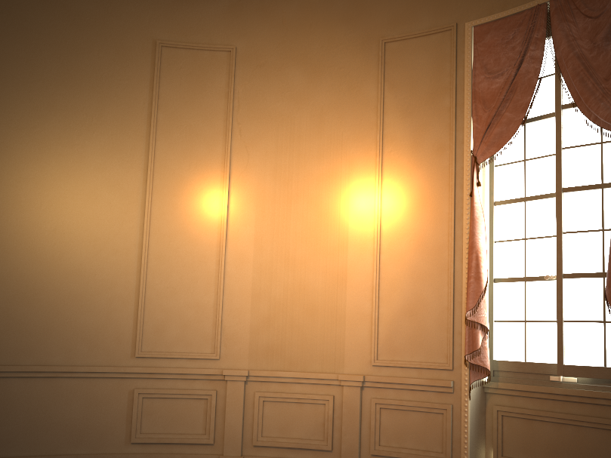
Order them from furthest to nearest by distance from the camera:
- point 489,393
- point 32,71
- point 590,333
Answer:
point 32,71, point 489,393, point 590,333

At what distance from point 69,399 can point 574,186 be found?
4.31 m

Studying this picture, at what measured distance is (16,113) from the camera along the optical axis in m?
5.72

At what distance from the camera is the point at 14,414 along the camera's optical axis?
17.8ft

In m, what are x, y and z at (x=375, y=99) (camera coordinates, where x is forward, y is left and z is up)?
(5.80, -0.61, 1.12)

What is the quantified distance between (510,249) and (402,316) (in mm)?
1012

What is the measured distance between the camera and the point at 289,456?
5.56 m

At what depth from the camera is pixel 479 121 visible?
17.2ft

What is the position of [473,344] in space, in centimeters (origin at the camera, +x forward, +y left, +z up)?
(493, -126, -87)

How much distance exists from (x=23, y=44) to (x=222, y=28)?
1.69 metres

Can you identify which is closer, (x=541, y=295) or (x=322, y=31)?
(x=541, y=295)

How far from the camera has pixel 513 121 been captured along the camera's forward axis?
503 centimetres

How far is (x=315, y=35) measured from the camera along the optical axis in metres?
6.11

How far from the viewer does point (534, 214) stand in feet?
16.5

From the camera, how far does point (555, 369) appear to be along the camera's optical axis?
4.70 meters

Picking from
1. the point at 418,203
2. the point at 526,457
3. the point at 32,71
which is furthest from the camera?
the point at 32,71

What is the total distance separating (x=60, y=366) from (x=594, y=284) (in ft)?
13.7

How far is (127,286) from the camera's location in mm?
5823

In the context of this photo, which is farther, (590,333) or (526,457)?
(526,457)

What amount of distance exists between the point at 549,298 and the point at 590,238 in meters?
0.55

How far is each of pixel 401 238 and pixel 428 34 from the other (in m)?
1.73

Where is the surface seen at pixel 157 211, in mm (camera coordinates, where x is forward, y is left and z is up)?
(5958, 1291, 150)

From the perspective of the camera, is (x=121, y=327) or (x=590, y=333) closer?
(x=590, y=333)
